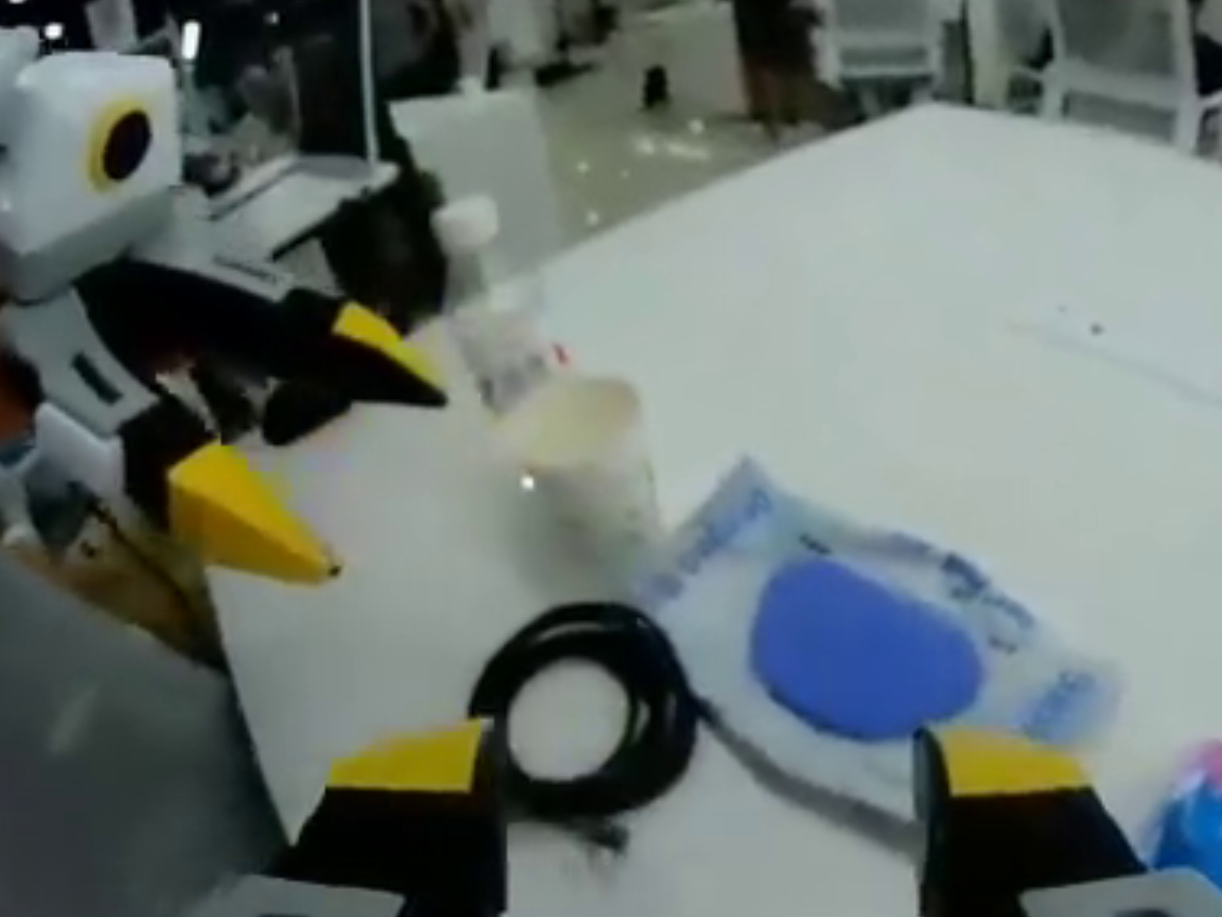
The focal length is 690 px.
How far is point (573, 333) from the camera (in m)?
0.573
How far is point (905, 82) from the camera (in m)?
2.553
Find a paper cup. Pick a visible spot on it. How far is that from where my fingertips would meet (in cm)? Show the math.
Where the fingertips would meet: pixel (760, 714), depth ~ 12.8 cm
Paper cup: pixel (576, 430), depth ~ 32.8 cm
Ahead = object depth - fingertip depth = 32.8 - 12.8 = 20.0 cm
Right of the fingertips ~ -7.2 cm
Down from the fingertips ~ -5.6 cm
Distance = sqrt(ahead**2 + right**2 + down**2) = sqrt(20.0**2 + (-7.2)**2 + (-5.6)**2) = 22.0 cm
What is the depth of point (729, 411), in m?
0.449
